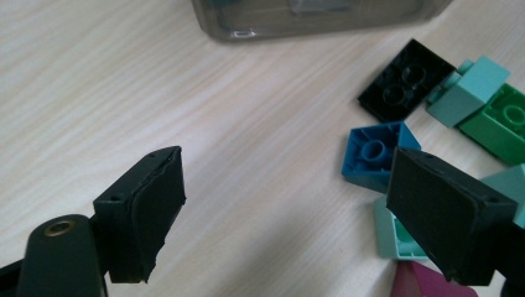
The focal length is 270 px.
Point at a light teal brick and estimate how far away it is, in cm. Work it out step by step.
Location: (466, 93)
Opposite edges: (453, 74), (482, 107)
Span in pixels = sqrt((482 - 453)**2 + (107 - 74)**2) = 44 px
True span ~ 2.5 cm
Depth = focal length * true span / span in pixels = 270 * 2.5 / 44 = 15.3 cm
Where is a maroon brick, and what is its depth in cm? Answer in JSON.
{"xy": [426, 285], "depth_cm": 12.6}
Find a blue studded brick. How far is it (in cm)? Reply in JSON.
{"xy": [374, 154], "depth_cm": 15.5}
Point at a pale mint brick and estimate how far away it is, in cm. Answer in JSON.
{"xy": [398, 239], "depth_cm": 13.8}
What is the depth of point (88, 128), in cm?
17.4
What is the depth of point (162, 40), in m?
0.203
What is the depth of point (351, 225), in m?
0.154
